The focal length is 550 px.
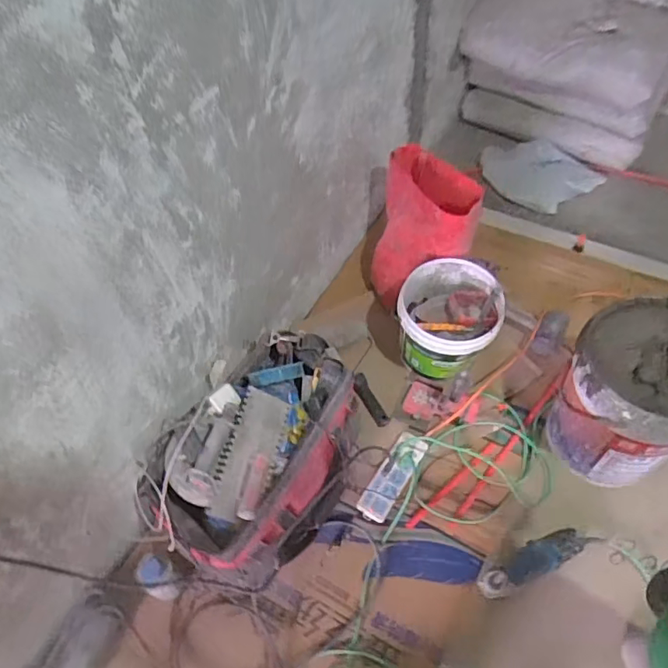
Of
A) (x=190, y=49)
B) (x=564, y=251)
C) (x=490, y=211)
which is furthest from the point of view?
(x=490, y=211)

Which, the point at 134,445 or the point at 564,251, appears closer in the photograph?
the point at 134,445

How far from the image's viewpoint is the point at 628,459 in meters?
1.110

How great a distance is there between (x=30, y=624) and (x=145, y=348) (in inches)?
23.06

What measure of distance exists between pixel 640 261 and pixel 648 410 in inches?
30.74

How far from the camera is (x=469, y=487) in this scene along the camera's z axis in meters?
1.274

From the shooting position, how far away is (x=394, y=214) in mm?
1513

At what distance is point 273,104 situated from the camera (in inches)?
43.55

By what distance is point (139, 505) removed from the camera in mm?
1155

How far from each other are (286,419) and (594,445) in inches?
25.60

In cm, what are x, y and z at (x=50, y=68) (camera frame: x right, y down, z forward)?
(-33.6, -31.2, 68.7)

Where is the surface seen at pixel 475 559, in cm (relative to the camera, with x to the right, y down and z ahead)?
(31.7, 50.7, 117.6)

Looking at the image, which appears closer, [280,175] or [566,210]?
[280,175]

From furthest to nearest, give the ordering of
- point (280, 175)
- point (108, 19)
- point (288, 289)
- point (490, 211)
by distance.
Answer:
1. point (490, 211)
2. point (288, 289)
3. point (280, 175)
4. point (108, 19)

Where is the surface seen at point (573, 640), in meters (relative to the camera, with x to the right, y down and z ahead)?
(0.489, 0.626, 1.053)

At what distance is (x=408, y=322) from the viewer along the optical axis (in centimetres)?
130.9

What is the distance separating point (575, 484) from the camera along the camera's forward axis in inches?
49.57

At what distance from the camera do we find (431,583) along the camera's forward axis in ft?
3.819

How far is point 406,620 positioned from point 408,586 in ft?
0.233

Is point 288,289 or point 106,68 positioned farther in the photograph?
point 288,289

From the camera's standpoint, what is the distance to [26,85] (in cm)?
66.4

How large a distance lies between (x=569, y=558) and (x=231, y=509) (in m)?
0.736

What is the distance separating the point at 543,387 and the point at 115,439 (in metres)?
1.074
